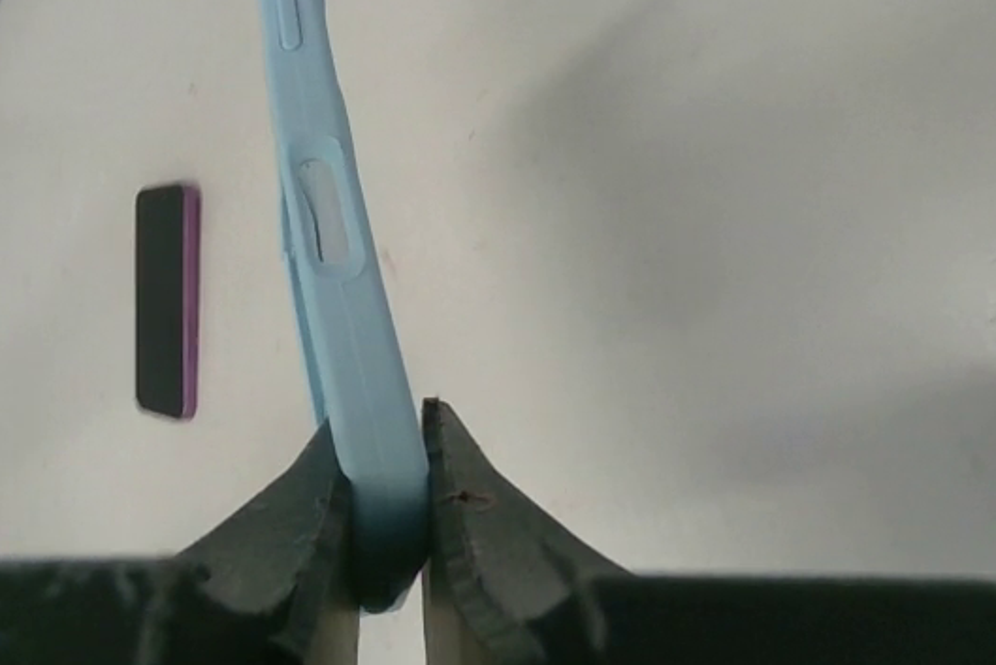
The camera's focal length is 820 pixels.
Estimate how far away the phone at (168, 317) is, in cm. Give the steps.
Actual size ≈ 14.4 cm
Edge pixels: (168, 185), (168, 415)
Size in the image = 415 - 185 = 230 px
Distance from the camera = focal length * actual size / size in the image = 820 * 14.4 / 230 = 51.3 cm
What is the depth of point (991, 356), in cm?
20.4
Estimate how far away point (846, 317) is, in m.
0.229
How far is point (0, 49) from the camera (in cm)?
78.3
